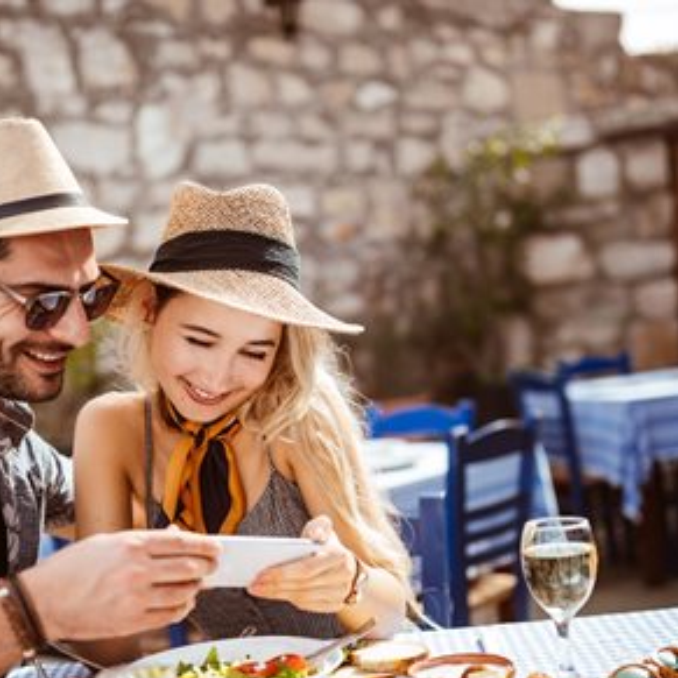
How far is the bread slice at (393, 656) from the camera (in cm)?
184.6
